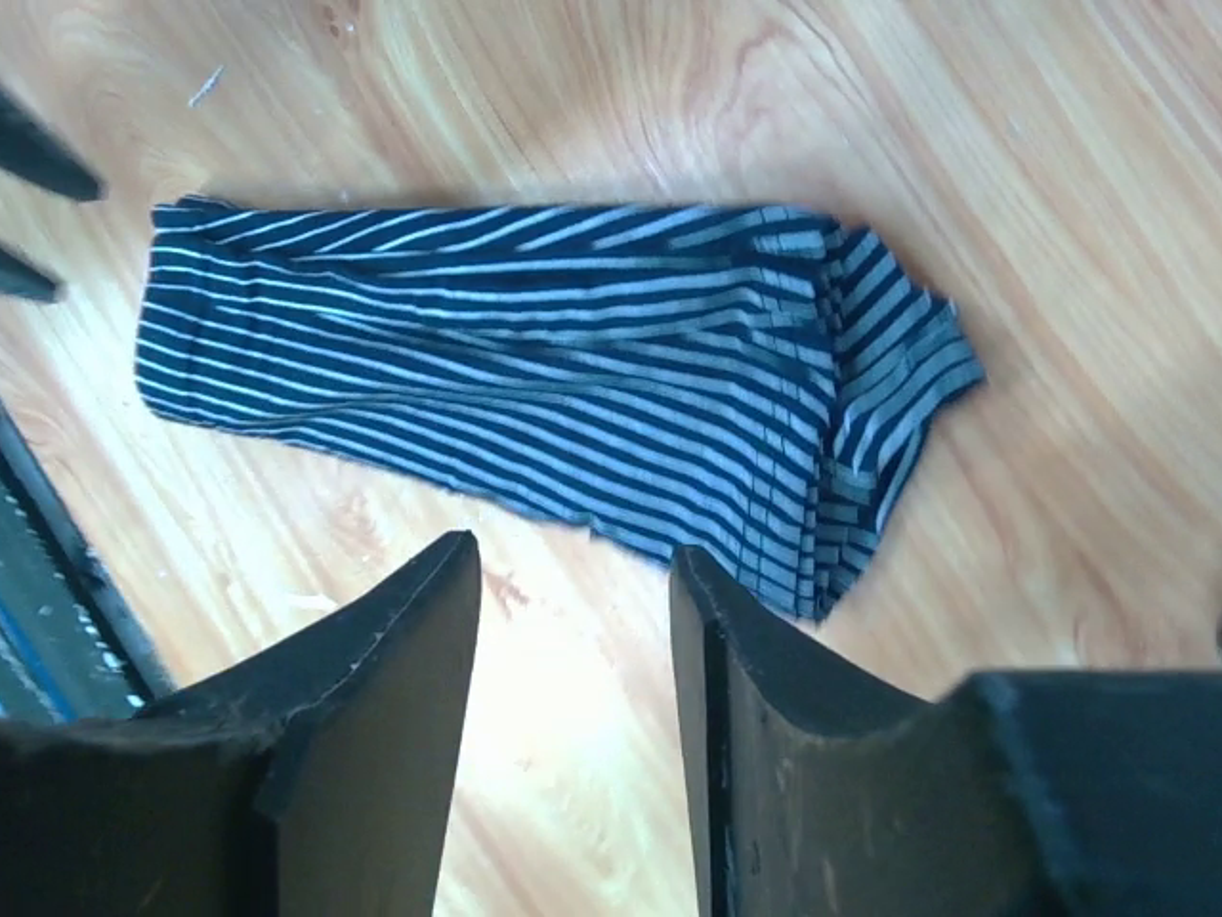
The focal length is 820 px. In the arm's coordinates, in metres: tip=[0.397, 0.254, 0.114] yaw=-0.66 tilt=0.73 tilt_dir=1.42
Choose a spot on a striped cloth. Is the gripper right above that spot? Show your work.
Striped cloth: pixel (665, 373)
Spot straight below the gripper: (710, 445)
Error right in the picture ≈ -0.014 m
Error up in the picture ≈ 0.020 m
Picture right, in the arm's axes = (cos(yaw), sin(yaw)) = (cos(-0.66), sin(-0.66)) = (0.790, -0.613)
Picture up, in the arm's axes = (-sin(yaw), cos(yaw)) = (0.613, 0.790)
Move = error right × picture right + error up × picture up = -0.014 × (0.790, -0.613) + 0.020 × (0.613, 0.790) = (0.001, 0.024) m
Goal = tip + move = (0.397, 0.254) + (0.001, 0.024) = (0.398, 0.278) m
Length of the move = √(0.001² + 0.024²) = 0.024 m
Lined up (within 0.02 m)? 0.024 ≥ 0.02, so no
